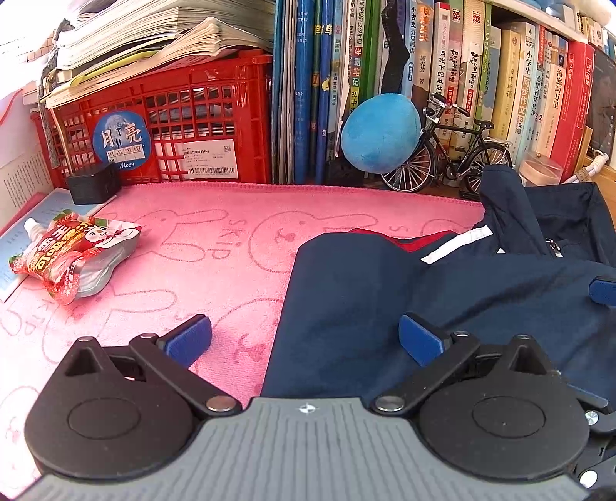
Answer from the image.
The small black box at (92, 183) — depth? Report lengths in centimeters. Roughly 25.6 centimeters.
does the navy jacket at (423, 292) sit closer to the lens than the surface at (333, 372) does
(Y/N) N
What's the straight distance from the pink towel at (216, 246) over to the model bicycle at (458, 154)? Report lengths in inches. Best guess: 10.2 inches.
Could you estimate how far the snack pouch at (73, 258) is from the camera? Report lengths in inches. Roughly 6.3 inches.
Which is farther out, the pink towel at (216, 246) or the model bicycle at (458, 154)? The model bicycle is further away.
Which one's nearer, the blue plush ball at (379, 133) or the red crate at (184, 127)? Looks like the blue plush ball.
